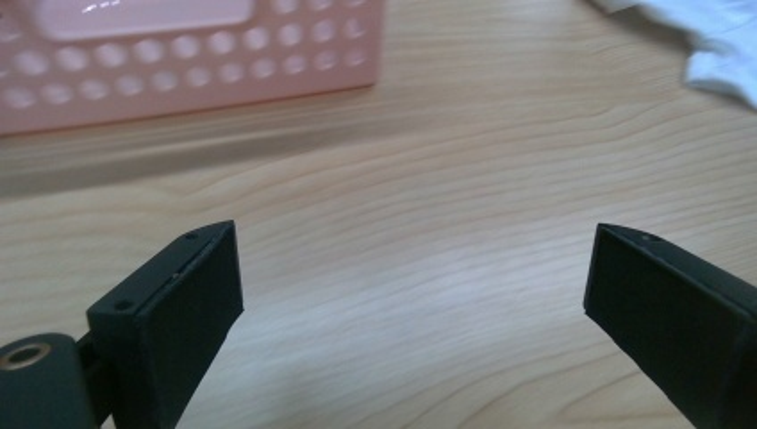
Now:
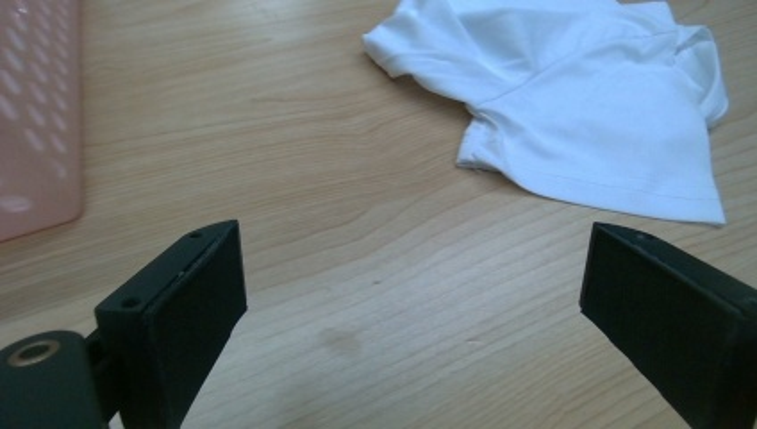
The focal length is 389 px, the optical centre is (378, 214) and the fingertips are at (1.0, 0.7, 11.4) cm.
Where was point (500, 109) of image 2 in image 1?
[731, 40]
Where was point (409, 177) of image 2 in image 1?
[643, 89]
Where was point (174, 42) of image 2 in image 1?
out of view
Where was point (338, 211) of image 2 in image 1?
[585, 106]
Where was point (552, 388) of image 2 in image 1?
out of view
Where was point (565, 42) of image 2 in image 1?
out of view
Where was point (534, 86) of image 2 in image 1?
out of view
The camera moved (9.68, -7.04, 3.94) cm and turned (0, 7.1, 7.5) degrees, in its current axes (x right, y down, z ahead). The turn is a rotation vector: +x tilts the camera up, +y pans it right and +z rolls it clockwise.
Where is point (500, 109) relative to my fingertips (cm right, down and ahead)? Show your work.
Same point in image 1: (731, 40)
Lens distortion: small
Without the rotation = (731, 40) rotated by (0, -7.1, -7.5) degrees = (629, 18)
Disparity in x = 629 − 500 = 129 px
Pixels from centre = 629 − 378 = 251 px
Depth = (focal length × move right − pixels from centre × move ahead) / disparity = (389 × 9.68 − 251 × 3.94) / 129 = (3765.52 − 988.94) / 129 = 2776.58 / 129 = 21.5 cm
Right of the camera = (x − centre x) × depth / focal length = (500 − 378) × 21.5 / 389 = 6.7 cm
Down from the camera = (y − centre y) × depth / focal length = (109 − 214) × 21.5 / 389 = -5.8 cm
Offset = (right, down, depth) − fingertips = (6.7, -5.8, 21.5) − (1.0, 0.7, 11.4) = (5.7, -6.5, 10.1) cm
Between the fingers? no
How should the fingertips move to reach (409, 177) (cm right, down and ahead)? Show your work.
Same point in image 1: (643, 89)
Lens distortion: small
Without the rotation = (643, 89) rotated by (0, -7.1, -7.5) degrees = (561, 69)
Disparity in x = 561 − 409 = 152 px
Pixels from centre = 561 − 378 = 183 px
Depth = (focal length × move right − pixels from centre × move ahead) / disparity = (389 × 9.68 − 183 × 3.94) / 152 = (3765.52 − 721.02) / 152 = 3044.5 / 152 = 20.0 cm
Right of the camera = (x − centre x) × depth / focal length = (409 − 378) × 20.0 / 389 = 1.6 cm
Down from the camera = (y − centre y) × depth / focal length = (177 − 214) × 20.0 / 389 = -1.9 cm
Offset = (right, down, depth) − fingertips = (1.6, -1.9, 20.0) − (1.0, 0.7, 11.4) = (0.6, -2.6, 8.6) cm
Between the fingers? no
